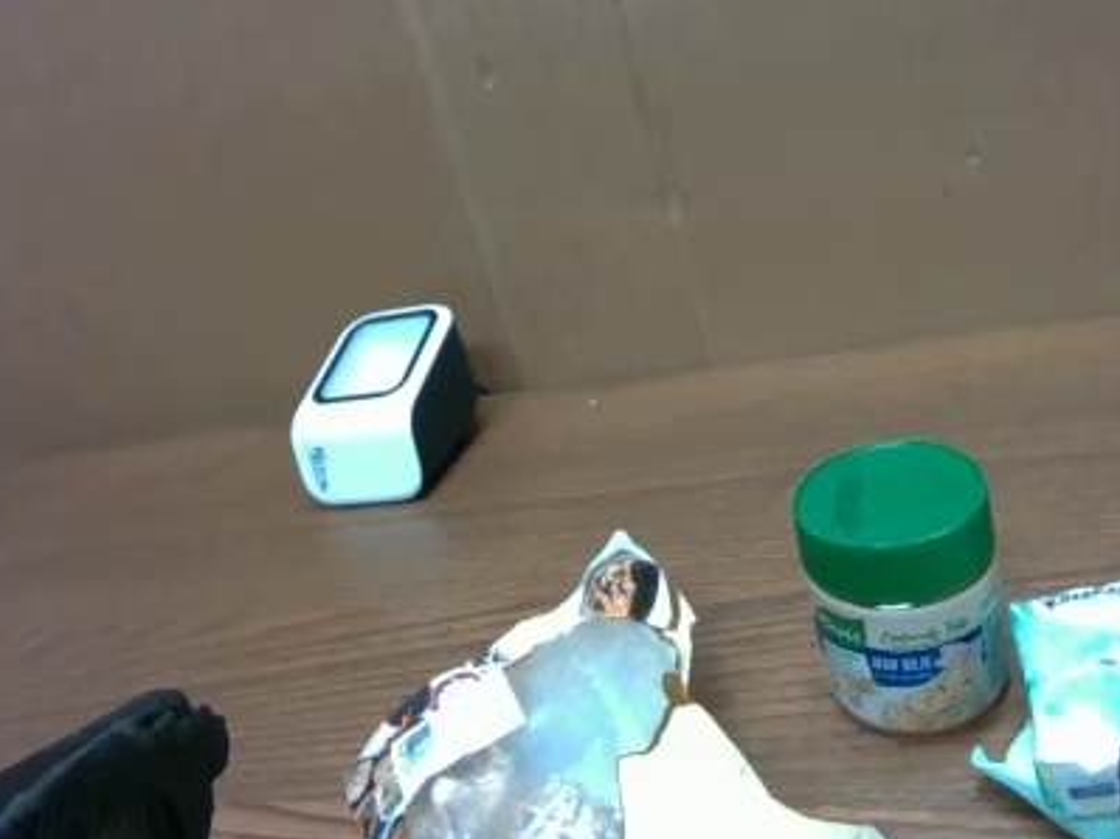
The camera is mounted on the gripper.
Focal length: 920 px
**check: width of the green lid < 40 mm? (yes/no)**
no

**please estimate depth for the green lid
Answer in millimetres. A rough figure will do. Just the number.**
300

